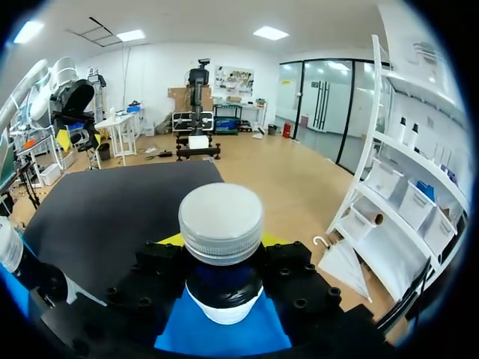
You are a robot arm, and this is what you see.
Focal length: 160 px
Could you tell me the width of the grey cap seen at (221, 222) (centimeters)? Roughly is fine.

4 cm.

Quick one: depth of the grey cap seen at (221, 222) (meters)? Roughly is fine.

0.07 m.

